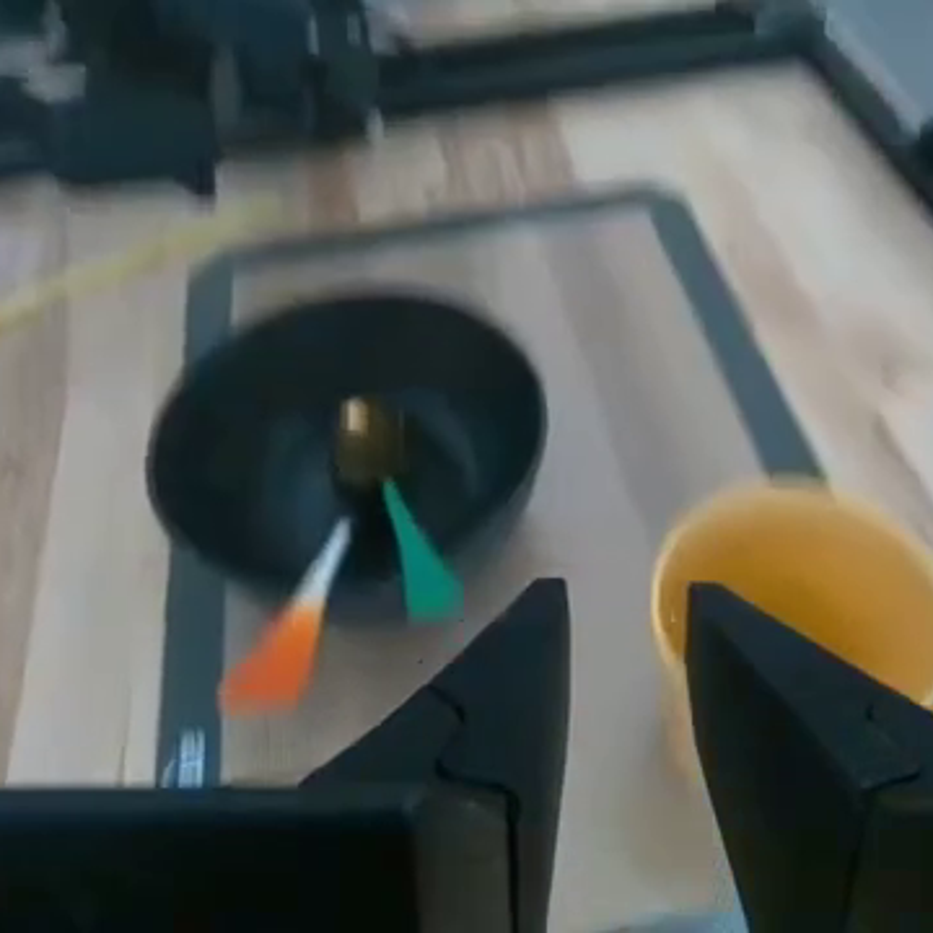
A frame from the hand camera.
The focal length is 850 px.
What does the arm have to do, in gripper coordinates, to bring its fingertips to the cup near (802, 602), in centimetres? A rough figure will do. Move 7cm to the right, 8cm down and 15cm forward.
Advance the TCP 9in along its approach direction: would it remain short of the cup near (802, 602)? no
